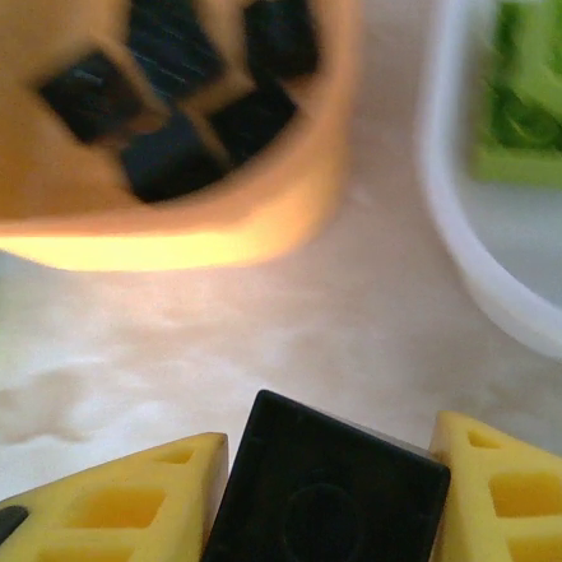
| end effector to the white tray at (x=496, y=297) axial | 19 mm. |
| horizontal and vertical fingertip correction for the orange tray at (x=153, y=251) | Left: 44 mm, then up: 13 mm. |
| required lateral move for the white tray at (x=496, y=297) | Right. |
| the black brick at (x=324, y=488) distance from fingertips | 24 mm. |
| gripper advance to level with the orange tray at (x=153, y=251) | 62 mm. |
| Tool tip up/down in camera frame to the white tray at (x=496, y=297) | Up. |
